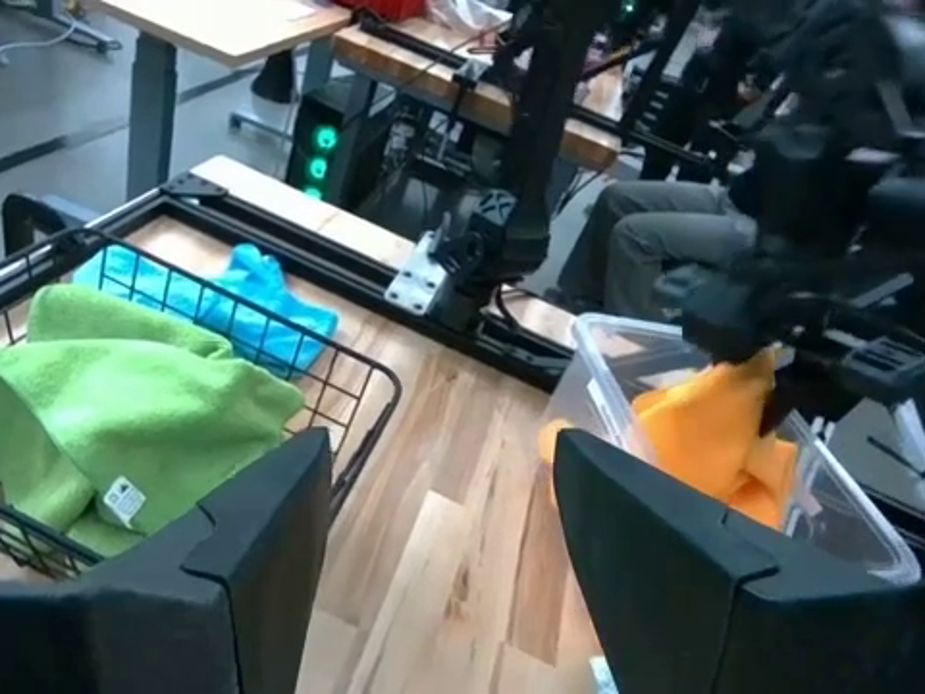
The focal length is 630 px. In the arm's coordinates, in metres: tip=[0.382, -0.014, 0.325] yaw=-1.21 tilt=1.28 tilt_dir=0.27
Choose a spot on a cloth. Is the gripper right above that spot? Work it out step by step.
Cloth: at (116, 413)
Spot straight below the gripper: below the image
Error right in the image ≈ -0.119 m
Error up in the image ≈ 0.191 m
Image right, in the arm's axes = (cos(yaw), sin(yaw)) = (cos(-1.21), sin(-1.21)) = (0.353, -0.936)
Image up, in the arm's axes = (-sin(yaw), cos(yaw)) = (0.936, 0.353)
Move = error right × image right + error up × image up = -0.119 × (0.353, -0.936) + 0.191 × (0.936, 0.353) = (0.137, 0.179) m
Target = tip + move = (0.382, -0.014) + (0.137, 0.179) = (0.519, 0.165) m
Distance to move = √(0.137² + 0.179²) = 0.225 m
Lined up (within 0.02 m)? 0.225 ≥ 0.02, so no
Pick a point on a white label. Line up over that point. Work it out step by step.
White label: at (126, 500)
Spot straight below the gripper: below the image
Error right in the image ≈ -0.101 m
Error up in the image ≈ 0.155 m
Image right, in the arm's axes = (cos(yaw), sin(yaw)) = (cos(-1.21), sin(-1.21)) = (0.353, -0.936)
Image up, in the arm's axes = (-sin(yaw), cos(yaw)) = (0.936, 0.353)
Move = error right × image right + error up × image up = -0.101 × (0.353, -0.936) + 0.155 × (0.936, 0.353) = (0.109, 0.149) m
Target = tip + move = (0.382, -0.014) + (0.109, 0.149) = (0.491, 0.135) m
Distance to move = √(0.109² + 0.149²) = 0.185 m
Lined up already (within 0.02 m)? 0.185 ≥ 0.02, so no
